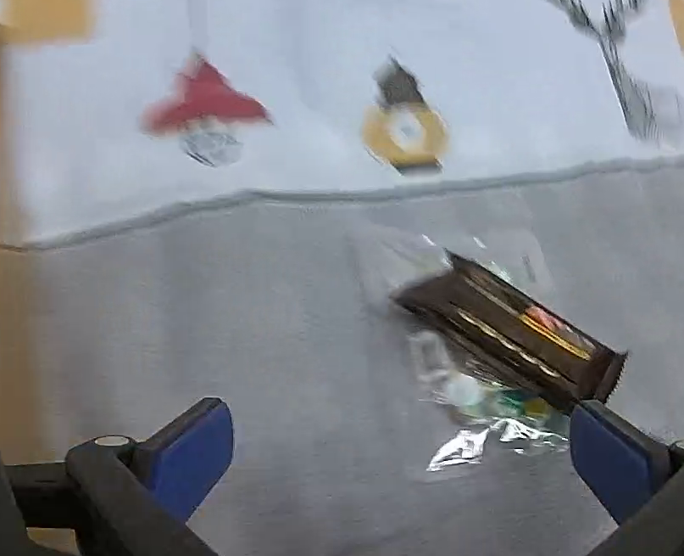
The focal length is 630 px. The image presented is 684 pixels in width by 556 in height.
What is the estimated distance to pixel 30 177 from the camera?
0.335 meters

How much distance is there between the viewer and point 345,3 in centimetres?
41.1

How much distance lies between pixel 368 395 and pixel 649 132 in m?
0.372

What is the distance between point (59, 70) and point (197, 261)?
0.152m

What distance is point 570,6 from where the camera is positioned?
49.3 cm

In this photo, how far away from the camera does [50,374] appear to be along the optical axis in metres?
0.274

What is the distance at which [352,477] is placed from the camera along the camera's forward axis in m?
0.268

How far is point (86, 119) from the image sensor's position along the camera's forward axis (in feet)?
1.149

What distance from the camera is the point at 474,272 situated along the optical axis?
33.0 cm

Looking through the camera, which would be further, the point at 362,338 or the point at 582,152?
the point at 582,152

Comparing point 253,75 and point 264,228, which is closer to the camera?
point 264,228

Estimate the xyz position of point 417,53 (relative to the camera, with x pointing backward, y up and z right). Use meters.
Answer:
(-0.431, 0.161, 0.052)

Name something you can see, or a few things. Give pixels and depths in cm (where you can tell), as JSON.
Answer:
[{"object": "dark brown snack bar", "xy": [510, 334], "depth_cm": 30.6}, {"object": "grey sofa seat", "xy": [219, 302], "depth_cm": 31.7}, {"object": "pale printed cloth", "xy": [336, 29], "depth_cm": 40.9}, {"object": "crumpled clear plastic wrapper", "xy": [481, 419]}]

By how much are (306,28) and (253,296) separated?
0.194 m

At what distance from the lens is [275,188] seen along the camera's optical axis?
37.4 centimetres

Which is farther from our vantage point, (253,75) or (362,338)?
(253,75)

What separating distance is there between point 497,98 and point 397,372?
246mm

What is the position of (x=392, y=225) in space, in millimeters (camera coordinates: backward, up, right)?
(-379, 32, 31)
